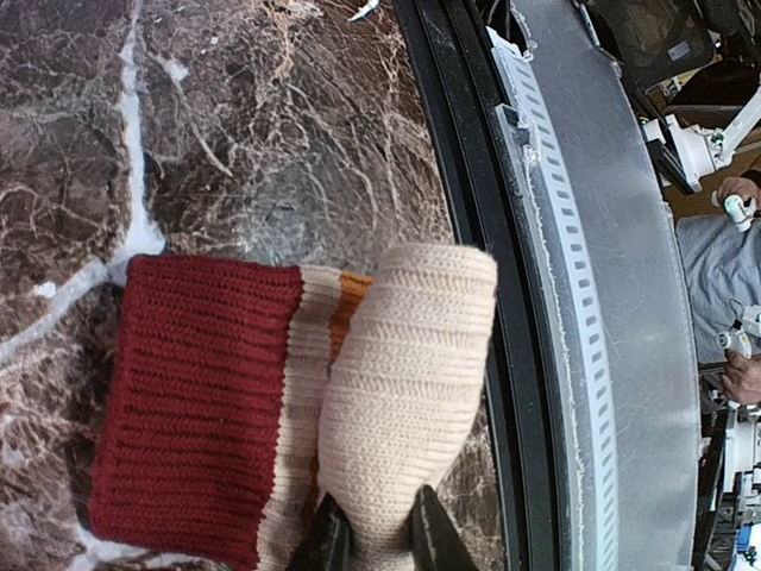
How far do I need to slide sideways to line up with the black edge rail at (442, 30)? (Unit: inches)
Answer: Around 1.4 inches to the right.
Along the approach direction, how far must the gripper still advance to reach the cream sock fabric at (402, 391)? (Unit: inches)
Answer: Roughly 0.2 inches.
Estimate how far the cream sock fabric sits to the left or right of the gripper tips. (Unit: inches)
Answer: Around 0.2 inches to the right.
From the fingertips, how far forward (along the gripper axis) is the black edge rail at (442, 30)? (Unit: inches)
Answer: Looks like 6.5 inches.
